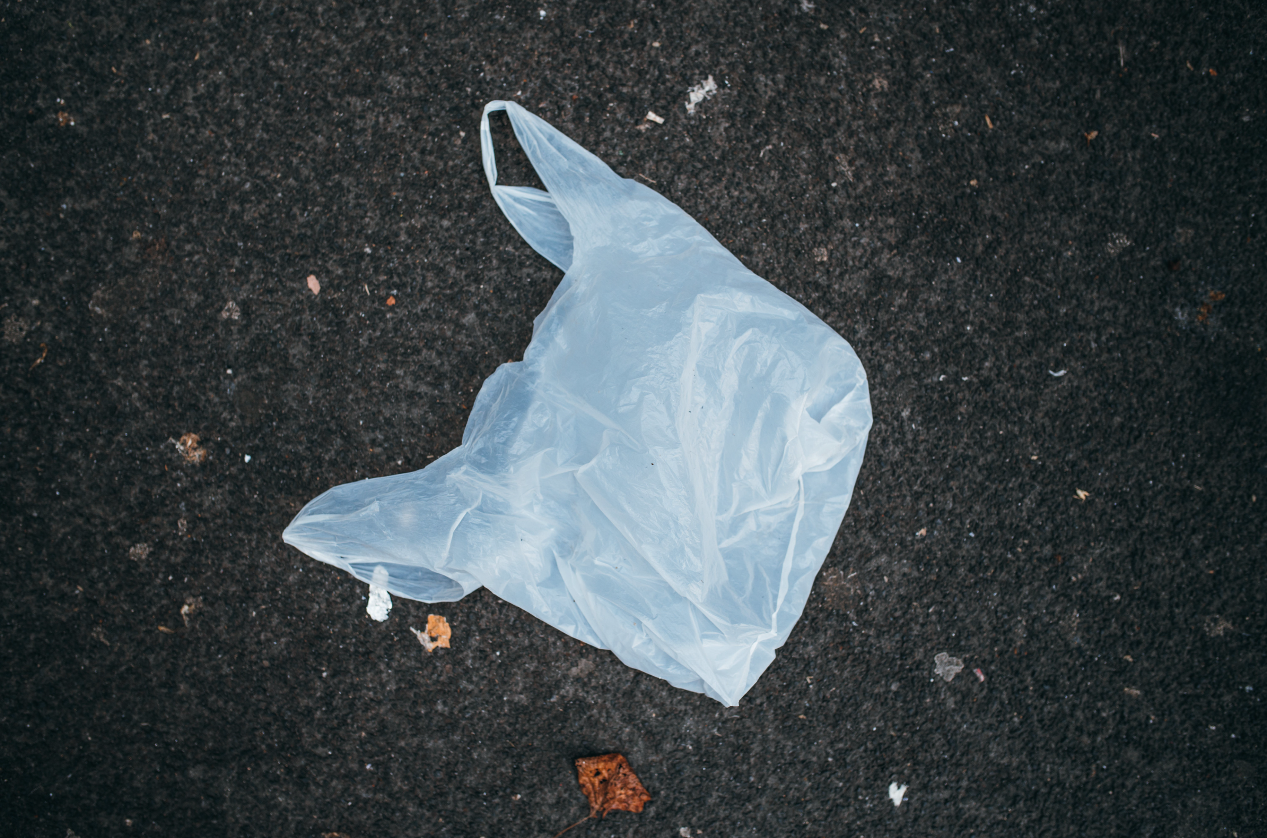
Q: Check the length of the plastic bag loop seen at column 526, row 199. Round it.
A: I'd guess 12 centimeters.
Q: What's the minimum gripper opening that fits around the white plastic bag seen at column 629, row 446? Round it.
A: Somewhere near 25 centimeters.
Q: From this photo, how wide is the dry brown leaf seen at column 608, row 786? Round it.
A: Best guess: 5 centimeters.
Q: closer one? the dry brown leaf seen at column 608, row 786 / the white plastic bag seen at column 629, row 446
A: the white plastic bag
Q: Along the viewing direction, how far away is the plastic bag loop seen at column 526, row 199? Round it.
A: Roughly 47 centimeters from the viewpoint.
